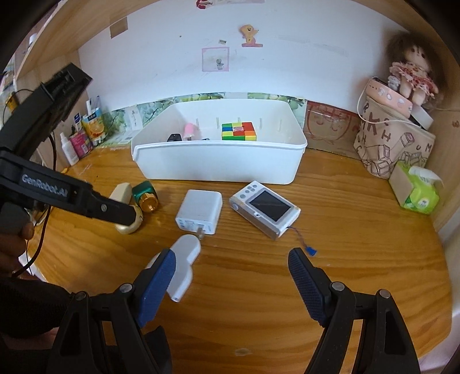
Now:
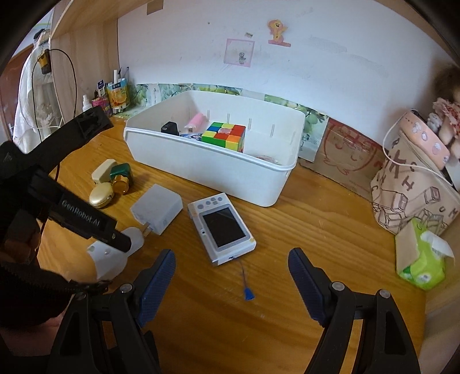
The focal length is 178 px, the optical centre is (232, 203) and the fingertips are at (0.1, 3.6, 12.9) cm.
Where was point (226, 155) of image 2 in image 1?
[249, 147]
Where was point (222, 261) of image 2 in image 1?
[282, 232]
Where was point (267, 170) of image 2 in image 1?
[288, 151]
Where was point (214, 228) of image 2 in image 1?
[264, 209]
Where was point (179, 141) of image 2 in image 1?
[201, 145]
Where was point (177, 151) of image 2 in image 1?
[199, 155]
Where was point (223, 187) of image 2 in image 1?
[248, 177]
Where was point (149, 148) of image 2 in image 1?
[166, 161]
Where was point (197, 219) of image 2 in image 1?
[247, 206]
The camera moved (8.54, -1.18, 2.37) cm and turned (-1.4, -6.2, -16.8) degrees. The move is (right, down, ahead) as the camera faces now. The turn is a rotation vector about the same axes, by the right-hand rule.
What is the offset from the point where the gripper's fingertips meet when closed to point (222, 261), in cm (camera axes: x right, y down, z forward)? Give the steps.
In image 1: (282, 232)
Lens distortion: small
Corrected for the turn = (282, 232) rotated by (1.4, 6.2, 16.8) degrees = (293, 245)
Parallax in x = 293 - 222 = 71 px
Pixels from centre = 293 - 232 = 61 px
Depth = (focal length · move right - pixels from centre · move ahead) / parallax = (178 · 8.54 - 61 · 2.37) / 71 = (1520.12 - 144.57) / 71 = 1375.55 / 71 = 19.4 cm
Right of the camera ≈ -1.2 cm
Down from the camera ≈ 6.6 cm
From the fingertips = (right, down, depth) - fingertips = (-1.2, 6.6, 19.4) - (0.1, 3.6, 12.9) = (-1.3, 3.0, 6.5) cm
Between the fingers? no
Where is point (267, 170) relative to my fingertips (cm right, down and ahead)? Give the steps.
In image 1: (288, 151)
Lens distortion: too large to triangulate
Depth by eye ≈ 20.5 cm
Right of the camera = (x - centre x) · depth / focal length = (267 - 232) · 20.5 / 178 = 4.0 cm
Down from the camera = (y - centre y) · depth / focal length = (170 - 203) · 20.5 / 178 = -3.8 cm
From the fingertips = (right, down, depth) - fingertips = (4.0, -3.8, 20.5) - (0.1, 3.6, 12.9) = (3.9, -7.4, 7.6) cm
Between the fingers? no
